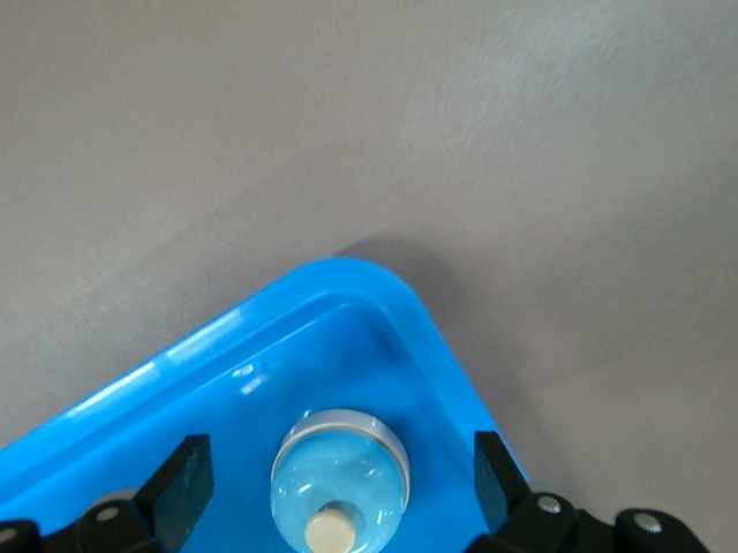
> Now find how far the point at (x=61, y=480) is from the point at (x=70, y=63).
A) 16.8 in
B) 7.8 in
B) 7.8 in
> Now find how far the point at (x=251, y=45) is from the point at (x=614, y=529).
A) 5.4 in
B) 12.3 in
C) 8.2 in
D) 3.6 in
C) 8.2 in
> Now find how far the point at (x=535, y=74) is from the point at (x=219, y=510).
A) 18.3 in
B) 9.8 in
B) 9.8 in
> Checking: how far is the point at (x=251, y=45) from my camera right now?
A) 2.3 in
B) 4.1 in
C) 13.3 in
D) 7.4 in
D) 7.4 in
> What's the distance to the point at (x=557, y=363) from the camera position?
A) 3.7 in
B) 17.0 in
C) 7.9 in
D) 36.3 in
C) 7.9 in
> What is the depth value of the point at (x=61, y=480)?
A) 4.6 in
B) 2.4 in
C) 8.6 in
C) 8.6 in
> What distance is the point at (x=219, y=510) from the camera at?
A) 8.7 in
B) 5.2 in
A) 8.7 in
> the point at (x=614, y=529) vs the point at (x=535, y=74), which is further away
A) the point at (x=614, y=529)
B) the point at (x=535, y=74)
B) the point at (x=535, y=74)
